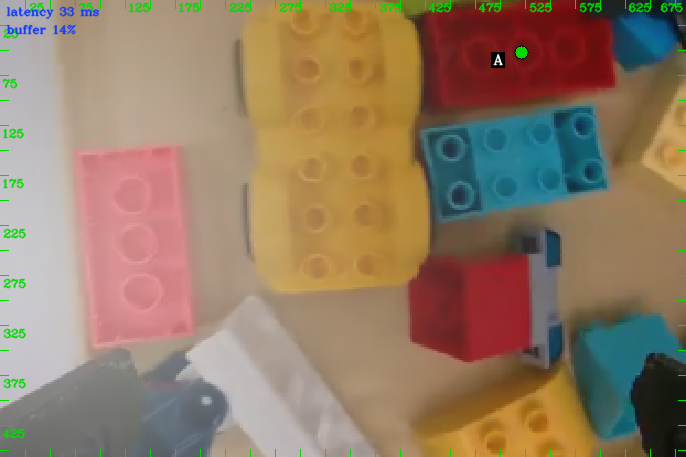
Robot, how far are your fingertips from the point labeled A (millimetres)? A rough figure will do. 130mm
